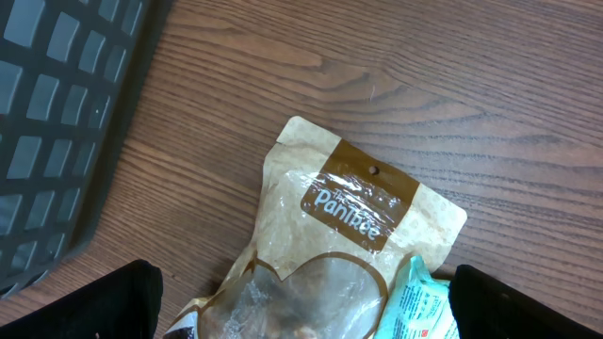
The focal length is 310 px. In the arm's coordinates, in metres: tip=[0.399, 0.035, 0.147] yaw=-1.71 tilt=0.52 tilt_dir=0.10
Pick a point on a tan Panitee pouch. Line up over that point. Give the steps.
Tan Panitee pouch: at (350, 217)
Where the gripper would land: (324, 224)
Offset right in the image: about 0.019 m
Offset up in the image: about 0.006 m
Image right, in the arm's axes = (cos(yaw), sin(yaw)) = (cos(-1.71), sin(-1.71)) = (-0.139, -0.990)
Image up, in the arm's axes = (-sin(yaw), cos(yaw)) = (0.990, -0.139)
Move = offset right * image right + offset up * image up = 0.019 * (-0.139, -0.990) + 0.006 * (0.990, -0.139) = (0.003, -0.020) m
Target = tip + move = (0.399, 0.035) + (0.003, -0.020) = (0.402, 0.015) m
Length of the move = sqrt(0.003^2 + (-0.020)^2) = 0.02022 m
Lined up already (within 0.02 m)? 0.02022 >= 0.02, so no
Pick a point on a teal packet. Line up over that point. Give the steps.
Teal packet: at (417, 316)
Where the gripper would land: (324, 224)
Offset right in the image: about 0.064 m
Offset up in the image: about -0.060 m
Image right, in the arm's axes = (cos(yaw), sin(yaw)) = (cos(-1.71), sin(-1.71)) = (-0.139, -0.990)
Image up, in the arm's axes = (-sin(yaw), cos(yaw)) = (0.990, -0.139)
Move = offset right * image right + offset up * image up = 0.064 * (-0.139, -0.990) + (-0.060) * (0.990, -0.139) = (-0.068, -0.055) m
Target = tip + move = (0.399, 0.035) + (-0.068, -0.055) = (0.331, -0.020) m
Length of the move = sqrt((-0.068)^2 + (-0.055)^2) = 0.087 m
Lined up already (within 0.02 m)? 0.087 >= 0.02, so no
